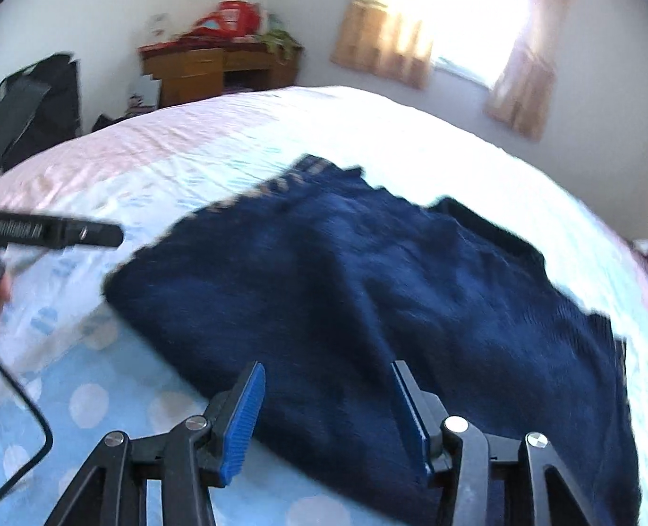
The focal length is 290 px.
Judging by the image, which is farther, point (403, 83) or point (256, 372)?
point (403, 83)

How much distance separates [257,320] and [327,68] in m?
2.351

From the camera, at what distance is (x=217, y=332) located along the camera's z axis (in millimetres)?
142

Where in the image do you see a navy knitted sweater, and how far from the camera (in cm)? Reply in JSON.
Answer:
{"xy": [392, 307], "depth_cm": 16.7}

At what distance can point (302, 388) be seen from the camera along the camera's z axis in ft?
0.423

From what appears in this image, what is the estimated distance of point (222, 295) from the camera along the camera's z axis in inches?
6.24

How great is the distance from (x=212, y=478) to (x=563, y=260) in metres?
0.498

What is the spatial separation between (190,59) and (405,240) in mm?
1739

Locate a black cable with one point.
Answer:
(47,436)

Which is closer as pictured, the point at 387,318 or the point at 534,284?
the point at 387,318

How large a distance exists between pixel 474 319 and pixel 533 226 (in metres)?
0.357

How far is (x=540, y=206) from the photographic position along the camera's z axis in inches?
19.89

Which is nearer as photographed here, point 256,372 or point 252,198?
point 256,372

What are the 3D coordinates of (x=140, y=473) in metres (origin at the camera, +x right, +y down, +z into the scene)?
(-0.055, 0.060, 0.055)

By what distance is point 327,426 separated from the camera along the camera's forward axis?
0.117 metres

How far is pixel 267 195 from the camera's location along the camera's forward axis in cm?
23.3

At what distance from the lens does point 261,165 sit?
0.336m

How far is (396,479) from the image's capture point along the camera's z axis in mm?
100

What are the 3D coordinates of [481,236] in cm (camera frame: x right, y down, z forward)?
(15.9, -3.0, 26.4)
